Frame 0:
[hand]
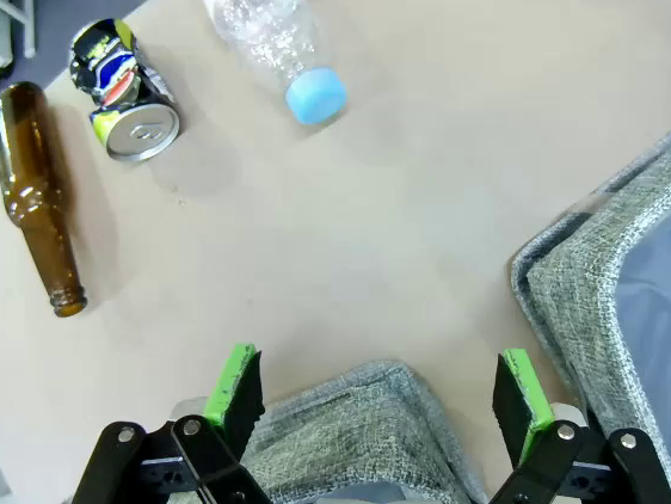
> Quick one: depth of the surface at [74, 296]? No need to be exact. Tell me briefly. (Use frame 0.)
Its depth is about 0.25 m.
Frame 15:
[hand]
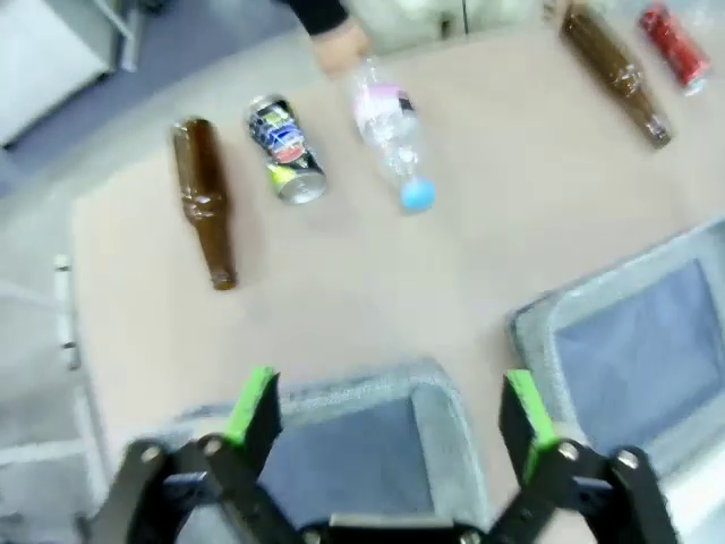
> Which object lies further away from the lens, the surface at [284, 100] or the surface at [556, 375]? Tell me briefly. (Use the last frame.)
The surface at [284, 100] sits farther back.
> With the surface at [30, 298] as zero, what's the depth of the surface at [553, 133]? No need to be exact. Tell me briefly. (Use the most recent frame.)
Looks like -1.01 m.
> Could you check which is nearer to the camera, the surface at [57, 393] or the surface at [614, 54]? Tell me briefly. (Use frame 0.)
The surface at [614, 54] is nearer the lens.
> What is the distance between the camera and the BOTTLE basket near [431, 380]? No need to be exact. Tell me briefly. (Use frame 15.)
About 0.27 m from the camera.
